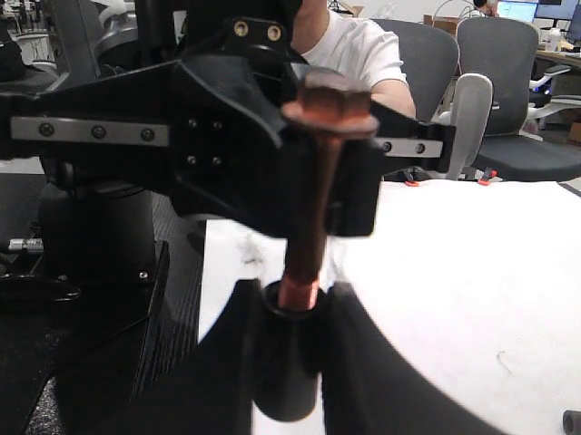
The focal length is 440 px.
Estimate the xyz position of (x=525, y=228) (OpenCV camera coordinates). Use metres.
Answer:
(0.308, 0.041, 0.600)

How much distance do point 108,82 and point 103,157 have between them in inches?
0.96

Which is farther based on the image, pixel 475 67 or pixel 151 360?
pixel 475 67

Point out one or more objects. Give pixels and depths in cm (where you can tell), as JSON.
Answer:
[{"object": "white shirt", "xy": [349, 41]}, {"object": "bolt", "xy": [320, 181], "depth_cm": 9.3}, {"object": "black sleeve", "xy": [286, 362], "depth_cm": 10.9}]

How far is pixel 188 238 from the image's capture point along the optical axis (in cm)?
53.1

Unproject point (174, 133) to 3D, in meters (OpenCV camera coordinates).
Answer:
(-0.039, -0.021, 0.142)

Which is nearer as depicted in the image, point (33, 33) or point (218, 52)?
point (218, 52)

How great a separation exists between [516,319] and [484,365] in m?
0.081

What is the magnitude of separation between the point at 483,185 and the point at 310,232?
2.361 ft

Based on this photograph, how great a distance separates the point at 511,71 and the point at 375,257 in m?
1.830

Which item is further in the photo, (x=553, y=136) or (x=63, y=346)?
(x=553, y=136)

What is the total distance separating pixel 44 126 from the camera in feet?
0.465

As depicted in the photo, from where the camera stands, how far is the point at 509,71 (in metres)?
1.988

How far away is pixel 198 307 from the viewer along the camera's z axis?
0.416 metres

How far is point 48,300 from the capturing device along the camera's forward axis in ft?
1.311

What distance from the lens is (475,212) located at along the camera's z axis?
64.2cm

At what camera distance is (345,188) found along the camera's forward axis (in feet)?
0.319

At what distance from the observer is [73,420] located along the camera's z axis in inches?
11.56
